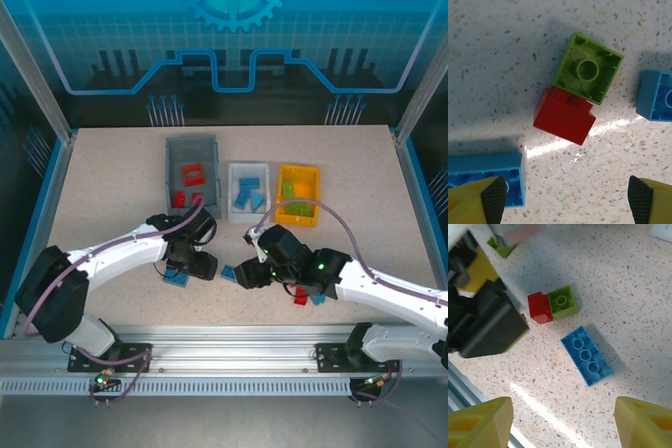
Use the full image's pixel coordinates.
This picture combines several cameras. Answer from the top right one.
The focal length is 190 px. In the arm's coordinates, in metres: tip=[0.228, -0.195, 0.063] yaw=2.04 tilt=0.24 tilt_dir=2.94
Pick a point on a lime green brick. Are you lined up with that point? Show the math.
Lime green brick: at (587, 68)
Where the gripper would land: (557, 142)
Offset right in the picture ≈ 0.018 m
Offset up in the picture ≈ 0.055 m
Picture right, in the arm's axes = (cos(yaw), sin(yaw)) = (cos(2.04), sin(2.04)) = (-0.452, 0.892)
Picture up, in the arm's axes = (-sin(yaw), cos(yaw)) = (-0.892, -0.452)
Move = offset right × picture right + offset up × picture up = 0.018 × (-0.452, 0.892) + 0.055 × (-0.892, -0.452) = (-0.057, -0.009) m
New position = tip + move = (0.228, -0.195) + (-0.057, -0.009) = (0.171, -0.204) m
Length of the move = √((-0.057)² + (-0.009)²) = 0.058 m
Lined up (within 0.02 m)? 0.058 ≥ 0.02, so no
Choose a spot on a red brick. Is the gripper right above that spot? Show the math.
Red brick: at (564, 116)
Where the gripper would land: (557, 142)
Offset right in the picture ≈ 0.002 m
Offset up in the picture ≈ 0.030 m
Picture right, in the arm's axes = (cos(yaw), sin(yaw)) = (cos(2.04), sin(2.04)) = (-0.452, 0.892)
Picture up, in the arm's axes = (-sin(yaw), cos(yaw)) = (-0.892, -0.452)
Move = offset right × picture right + offset up × picture up = 0.002 × (-0.452, 0.892) + 0.030 × (-0.892, -0.452) = (-0.028, -0.012) m
New position = tip + move = (0.228, -0.195) + (-0.028, -0.012) = (0.200, -0.207) m
Length of the move = √((-0.028)² + (-0.012)²) = 0.030 m
Lined up (within 0.02 m)? 0.030 ≥ 0.02, so no
